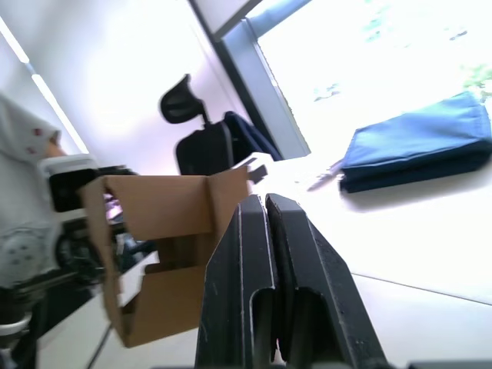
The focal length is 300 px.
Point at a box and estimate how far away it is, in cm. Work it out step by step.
Position in the image: (168, 230)
Edges: (165, 176), (175, 334)
Size in the image = sqrt((175 - 165)^2 + (334 - 176)^2) = 158 px
Real size: about 9.4 cm
Distance = focal length * real size / size in the image = 300 * 9.4 / 158 = 17.8 cm
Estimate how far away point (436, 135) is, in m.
0.47
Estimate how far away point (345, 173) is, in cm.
54.1
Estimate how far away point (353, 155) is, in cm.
57.1
